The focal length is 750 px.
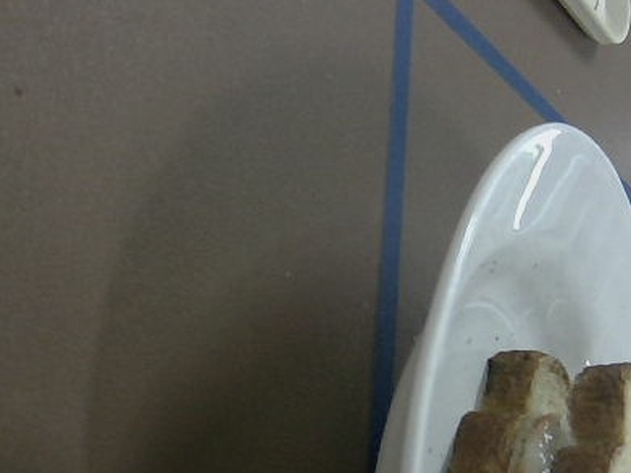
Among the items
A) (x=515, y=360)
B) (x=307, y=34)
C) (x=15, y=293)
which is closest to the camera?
(x=15, y=293)

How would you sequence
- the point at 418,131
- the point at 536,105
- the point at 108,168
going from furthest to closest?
the point at 536,105 > the point at 418,131 > the point at 108,168

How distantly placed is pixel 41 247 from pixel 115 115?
0.120ft

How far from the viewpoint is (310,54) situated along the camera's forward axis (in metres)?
0.234

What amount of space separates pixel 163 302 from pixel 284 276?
0.043m

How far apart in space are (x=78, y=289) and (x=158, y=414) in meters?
0.035

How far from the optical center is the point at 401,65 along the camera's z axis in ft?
0.900

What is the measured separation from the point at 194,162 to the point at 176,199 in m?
0.012

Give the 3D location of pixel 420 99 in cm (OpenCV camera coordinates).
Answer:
(3.9, -5.1, 28.2)

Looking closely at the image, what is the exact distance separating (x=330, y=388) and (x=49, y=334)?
0.295ft

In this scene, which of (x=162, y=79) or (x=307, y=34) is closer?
(x=162, y=79)

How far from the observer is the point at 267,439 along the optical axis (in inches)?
7.73

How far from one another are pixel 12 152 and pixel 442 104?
18.3cm

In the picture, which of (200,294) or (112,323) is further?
(200,294)

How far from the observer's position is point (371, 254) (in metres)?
0.246

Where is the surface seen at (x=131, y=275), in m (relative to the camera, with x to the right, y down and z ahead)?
(-0.042, 0.009, 0.172)

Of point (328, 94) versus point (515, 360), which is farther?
point (328, 94)

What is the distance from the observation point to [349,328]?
0.231 meters

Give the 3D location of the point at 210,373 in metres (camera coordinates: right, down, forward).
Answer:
(-0.026, 0.034, 0.186)

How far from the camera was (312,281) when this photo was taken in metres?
0.221

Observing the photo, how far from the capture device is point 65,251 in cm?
16.0

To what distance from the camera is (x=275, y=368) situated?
203mm

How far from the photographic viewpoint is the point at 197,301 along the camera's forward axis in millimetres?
186
